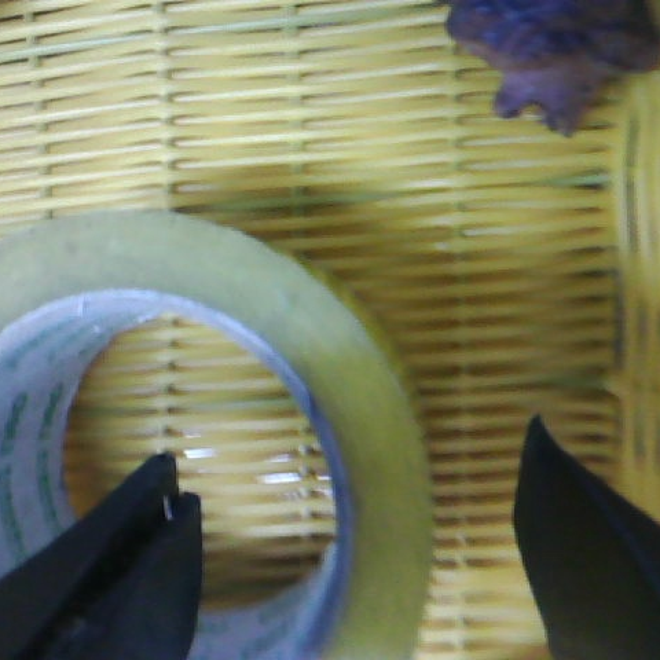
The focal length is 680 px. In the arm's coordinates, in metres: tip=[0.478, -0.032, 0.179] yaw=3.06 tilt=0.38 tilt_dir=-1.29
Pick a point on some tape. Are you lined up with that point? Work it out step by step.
Tape: pixel (3, 340)
Where the gripper would land: (357, 499)
Offset right in the image ≈ -0.063 m
Offset up in the image ≈ 0.029 m
Image right, in the arm's axes = (cos(yaw), sin(yaw)) = (cos(3.06), sin(3.06)) = (-0.997, 0.082)
Image up, in the arm's axes = (-sin(yaw), cos(yaw)) = (-0.082, -0.997)
Move = offset right · image right + offset up · image up = -0.063 · (-0.997, 0.082) + 0.029 · (-0.082, -0.997) = (0.060, -0.034) m
Target = tip + move = (0.478, -0.032) + (0.060, -0.034) = (0.538, -0.066) m
Distance to move = √(0.060² + (-0.034)²) = 0.069 m
Lined up (within 0.02 m)? 0.069 ≥ 0.02, so no
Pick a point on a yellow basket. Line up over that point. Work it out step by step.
Yellow basket: pixel (586, 281)
Where the gripper would land: (357, 499)
Offset right in the image ≈ 0.048 m
Offset up in the image ≈ 0.039 m
Image right, in the arm's axes = (cos(yaw), sin(yaw)) = (cos(3.06), sin(3.06)) = (-0.997, 0.082)
Image up, in the arm's axes = (-sin(yaw), cos(yaw)) = (-0.082, -0.997)
Move = offset right · image right + offset up · image up = 0.048 · (-0.997, 0.082) + 0.039 · (-0.082, -0.997) = (-0.051, -0.035) m
Target = tip + move = (0.478, -0.032) + (-0.051, -0.035) = (0.427, -0.067) m
Distance to move = √((-0.051)² + (-0.035)²) = 0.062 m
Already lined up (within 0.02 m)? 0.062 ≥ 0.02, so no
